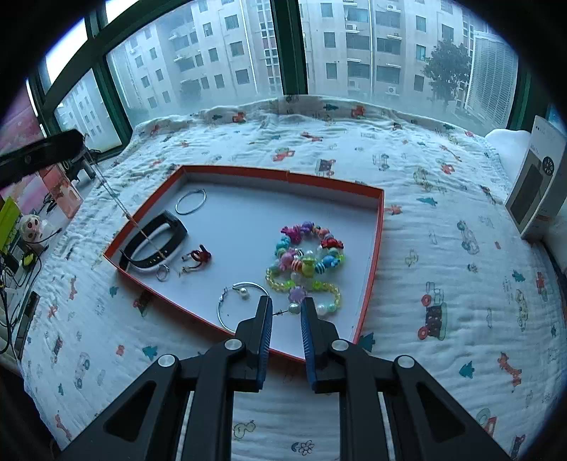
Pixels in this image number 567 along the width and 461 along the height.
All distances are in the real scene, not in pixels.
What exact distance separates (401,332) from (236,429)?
154 millimetres

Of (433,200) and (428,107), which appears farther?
(428,107)

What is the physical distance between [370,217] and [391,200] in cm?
4.9

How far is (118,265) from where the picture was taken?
0.686 feet

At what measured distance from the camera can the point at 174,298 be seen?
19.7 cm

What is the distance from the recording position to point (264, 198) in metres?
0.272

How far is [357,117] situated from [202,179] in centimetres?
34.2

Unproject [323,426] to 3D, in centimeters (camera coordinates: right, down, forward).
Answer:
(2.8, 13.2, 11.6)

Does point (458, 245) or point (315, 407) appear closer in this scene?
point (315, 407)

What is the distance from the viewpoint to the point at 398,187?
26.1cm

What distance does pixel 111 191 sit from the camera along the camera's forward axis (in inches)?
14.41

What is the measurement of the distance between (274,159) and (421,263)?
0.259 meters

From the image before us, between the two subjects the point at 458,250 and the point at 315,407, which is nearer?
the point at 315,407

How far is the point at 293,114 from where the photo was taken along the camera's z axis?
412 millimetres

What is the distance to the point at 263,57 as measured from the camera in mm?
363

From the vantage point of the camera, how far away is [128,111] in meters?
0.498

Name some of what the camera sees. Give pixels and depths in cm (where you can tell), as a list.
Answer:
- pearl-tipped pin [290,309]
- silver hoop [241,304]
- printed quilt [442,220]: 21.8 cm
- plain silver bangle [190,201]
- white box [538,184]
- small ring [162,273]

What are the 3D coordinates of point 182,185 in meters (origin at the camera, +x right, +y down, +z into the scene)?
(-0.167, -0.098, 0.319)
